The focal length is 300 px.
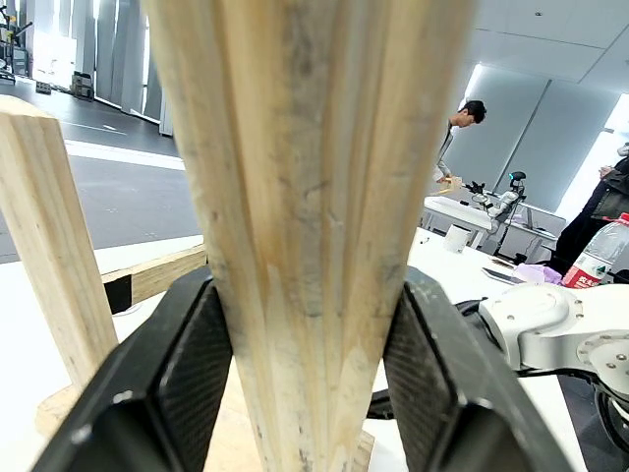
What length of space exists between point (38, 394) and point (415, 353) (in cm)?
32.2

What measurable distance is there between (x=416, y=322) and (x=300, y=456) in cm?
7.2

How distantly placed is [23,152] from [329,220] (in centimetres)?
13.3

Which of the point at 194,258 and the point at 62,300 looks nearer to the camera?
the point at 62,300

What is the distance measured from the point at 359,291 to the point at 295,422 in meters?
0.053

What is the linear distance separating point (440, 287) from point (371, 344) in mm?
22

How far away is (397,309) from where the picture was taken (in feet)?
0.234

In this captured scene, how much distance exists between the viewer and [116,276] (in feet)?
0.611

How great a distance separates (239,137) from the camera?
0.168ft

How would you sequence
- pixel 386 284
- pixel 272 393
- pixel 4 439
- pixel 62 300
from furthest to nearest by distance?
1. pixel 4 439
2. pixel 62 300
3. pixel 272 393
4. pixel 386 284

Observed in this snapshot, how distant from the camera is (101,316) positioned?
169 millimetres

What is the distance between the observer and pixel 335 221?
0.185 ft

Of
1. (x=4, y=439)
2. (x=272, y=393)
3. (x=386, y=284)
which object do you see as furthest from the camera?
(x=4, y=439)

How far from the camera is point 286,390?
0.084 m

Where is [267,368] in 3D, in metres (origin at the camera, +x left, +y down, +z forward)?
(0.012, 0.031, 0.080)

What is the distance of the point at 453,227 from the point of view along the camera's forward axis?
114.7cm

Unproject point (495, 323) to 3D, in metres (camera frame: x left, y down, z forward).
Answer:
(-0.151, 0.059, 0.248)

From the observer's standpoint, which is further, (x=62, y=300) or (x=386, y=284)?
(x=62, y=300)

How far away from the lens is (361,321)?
0.229 ft

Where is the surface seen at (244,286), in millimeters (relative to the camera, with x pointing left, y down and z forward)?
(16, 8, 66)

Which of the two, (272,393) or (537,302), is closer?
(272,393)

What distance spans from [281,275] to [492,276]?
1.118m

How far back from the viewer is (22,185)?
0.120m
